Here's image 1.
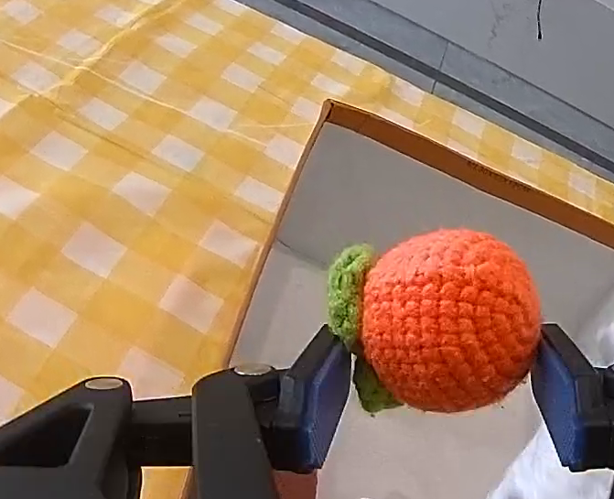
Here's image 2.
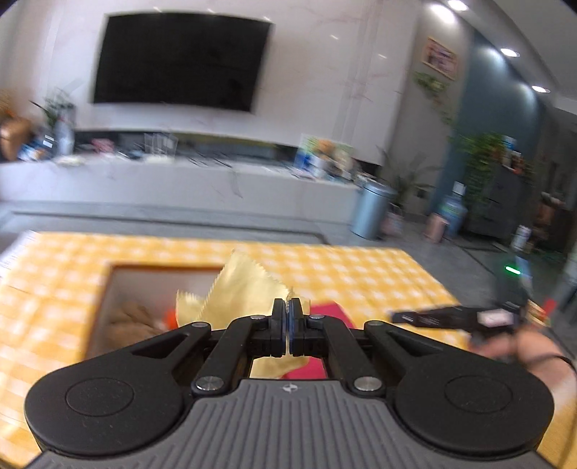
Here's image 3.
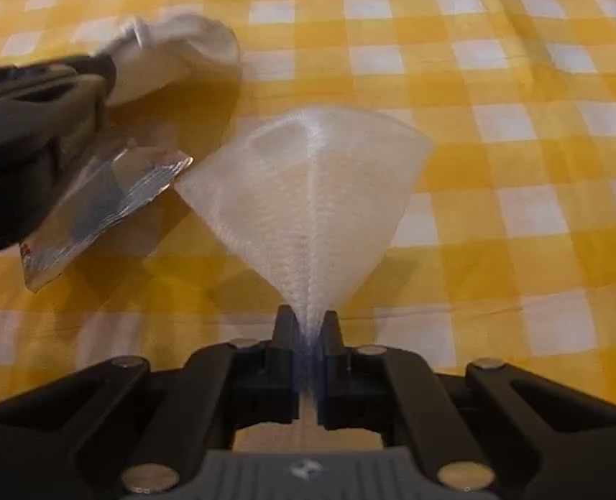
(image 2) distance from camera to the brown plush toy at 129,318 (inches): 12.5
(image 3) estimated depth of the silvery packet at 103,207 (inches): 8.0
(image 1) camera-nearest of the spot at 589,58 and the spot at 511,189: spot at 511,189
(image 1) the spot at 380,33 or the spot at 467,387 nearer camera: spot at 467,387
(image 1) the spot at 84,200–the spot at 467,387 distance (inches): 12.8
